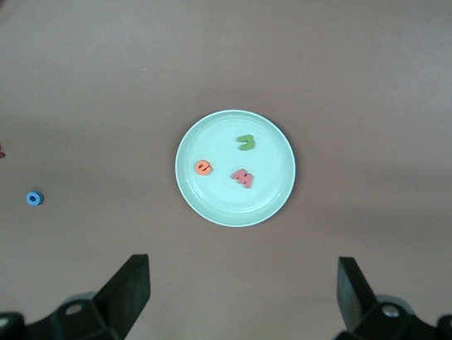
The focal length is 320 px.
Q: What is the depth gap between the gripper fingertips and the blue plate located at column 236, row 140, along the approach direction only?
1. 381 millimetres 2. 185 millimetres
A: 1.
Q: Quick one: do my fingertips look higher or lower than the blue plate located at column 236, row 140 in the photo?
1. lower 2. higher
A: 1.
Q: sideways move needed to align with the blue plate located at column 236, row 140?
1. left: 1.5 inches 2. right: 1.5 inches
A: 1.
